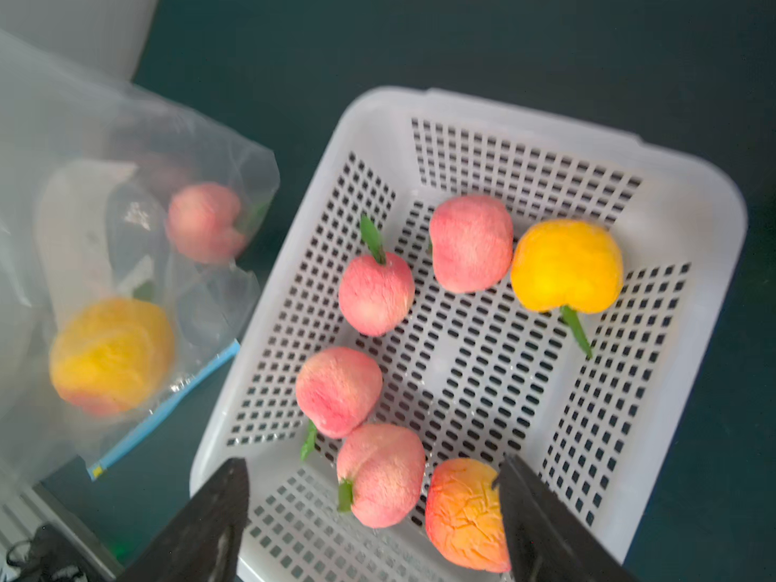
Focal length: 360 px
[request] how far ahead of the gripper tips is the white perforated basket located at column 495, row 387 along its axis
In m, please.
[reply] 0.177
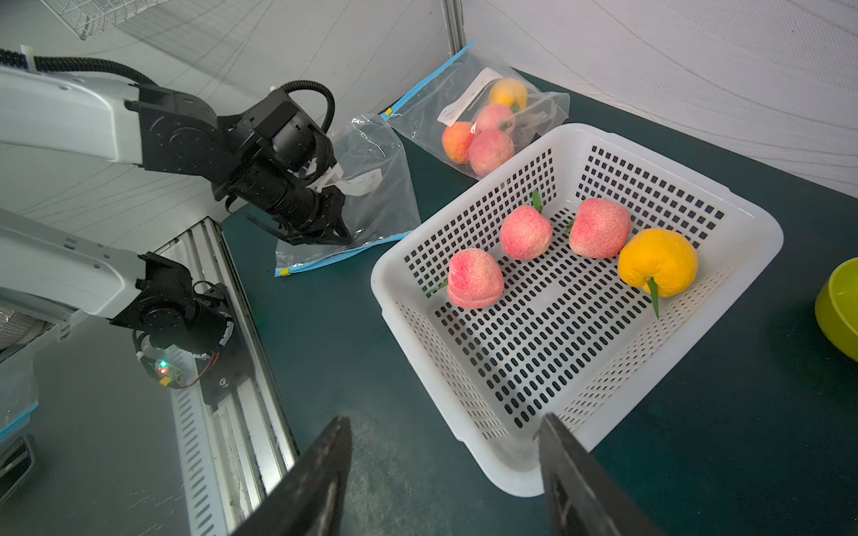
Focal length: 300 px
[request] how far ahead of the gripper tips is the white perforated basket located at column 570, row 349 along its axis
In m, please.
[reply] 0.221
